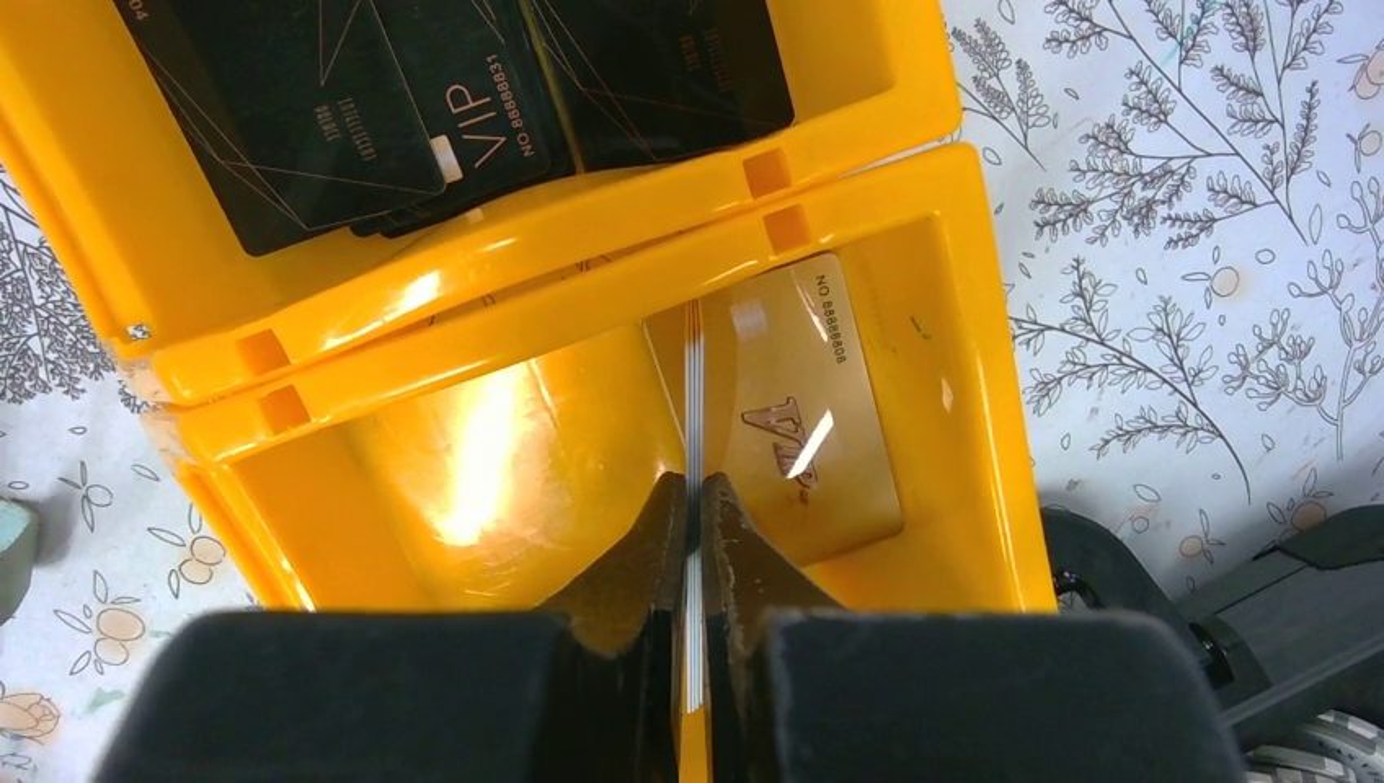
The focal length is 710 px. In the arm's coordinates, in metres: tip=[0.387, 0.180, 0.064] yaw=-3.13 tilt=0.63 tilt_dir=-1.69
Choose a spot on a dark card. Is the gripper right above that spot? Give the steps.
Dark card: at (276, 69)
Going straight down, the gripper lands at: (679, 417)
Offset right in the image ≈ -0.095 m
Offset up in the image ≈ 0.091 m
Image right, in the arm's axes = (cos(yaw), sin(yaw)) = (cos(-3.13), sin(-3.13)) = (-1.000, -0.012)
Image up, in the arm's axes = (-sin(yaw), cos(yaw)) = (0.012, -1.000)
Move = offset right × image right + offset up × image up = -0.095 × (-1.000, -0.012) + 0.091 × (0.012, -1.000) = (0.096, -0.090) m
Target = tip + move = (0.387, 0.180) + (0.096, -0.090) = (0.483, 0.090) m
Length of the move = √(0.096² + (-0.090)²) = 0.132 m
Lined up (within 0.02 m)? 0.132 ≥ 0.02, so no
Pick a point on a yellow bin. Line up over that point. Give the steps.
Yellow bin: at (857, 69)
Going straight down, the gripper lands at: (679, 417)
Offset right in the image ≈ 0.031 m
Offset up in the image ≈ 0.082 m
Image right, in the arm's axes = (cos(yaw), sin(yaw)) = (cos(-3.13), sin(-3.13)) = (-1.000, -0.012)
Image up, in the arm's axes = (-sin(yaw), cos(yaw)) = (0.012, -1.000)
Move = offset right × image right + offset up × image up = 0.031 × (-1.000, -0.012) + 0.082 × (0.012, -1.000) = (-0.030, -0.082) m
Target = tip + move = (0.387, 0.180) + (-0.030, -0.082) = (0.357, 0.098) m
Length of the move = √((-0.030)² + (-0.082)²) = 0.087 m
Already lined up (within 0.02 m)? 0.087 ≥ 0.02, so no
